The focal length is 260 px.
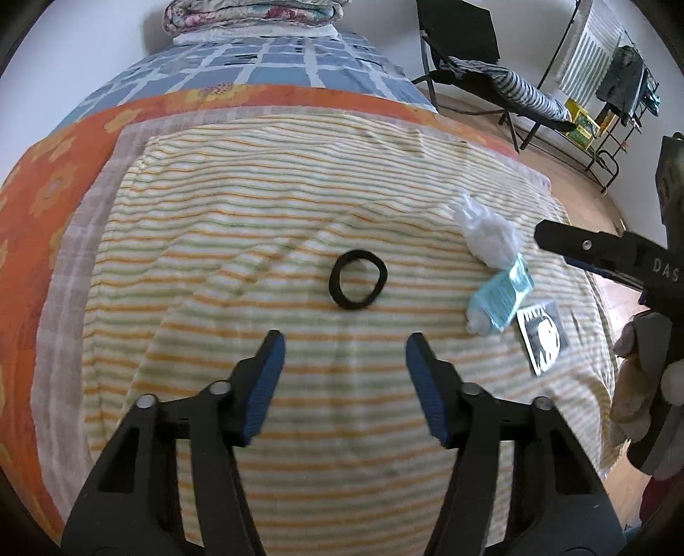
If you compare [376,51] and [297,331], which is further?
[376,51]

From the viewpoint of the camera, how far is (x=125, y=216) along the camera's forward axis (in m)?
0.152

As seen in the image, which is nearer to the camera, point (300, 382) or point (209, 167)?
point (300, 382)

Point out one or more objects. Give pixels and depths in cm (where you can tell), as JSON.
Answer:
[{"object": "tissue", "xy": [487, 235], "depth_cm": 18.6}, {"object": "black ring band", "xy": [357, 278]}, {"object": "striped blanket", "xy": [256, 223], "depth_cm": 17.3}, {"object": "clothes rack", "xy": [615, 85]}]

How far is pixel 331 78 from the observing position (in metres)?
0.443

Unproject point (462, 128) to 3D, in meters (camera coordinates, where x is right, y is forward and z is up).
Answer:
(0.225, 0.408, 0.267)

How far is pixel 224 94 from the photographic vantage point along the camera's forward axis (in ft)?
0.982

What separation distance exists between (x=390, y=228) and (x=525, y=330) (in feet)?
0.472

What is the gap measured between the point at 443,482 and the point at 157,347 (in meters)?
0.183

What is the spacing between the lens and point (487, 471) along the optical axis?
0.133 ft

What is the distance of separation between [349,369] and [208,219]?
13.6cm

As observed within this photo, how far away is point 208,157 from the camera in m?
0.196

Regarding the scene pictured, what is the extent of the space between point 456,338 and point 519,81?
0.903 metres

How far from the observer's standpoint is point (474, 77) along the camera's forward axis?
1.963 feet

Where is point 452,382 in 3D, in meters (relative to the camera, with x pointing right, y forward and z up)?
(0.037, 0.078, -0.038)

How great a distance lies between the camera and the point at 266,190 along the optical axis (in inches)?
7.46

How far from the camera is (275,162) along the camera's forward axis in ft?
0.679

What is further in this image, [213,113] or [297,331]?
[213,113]
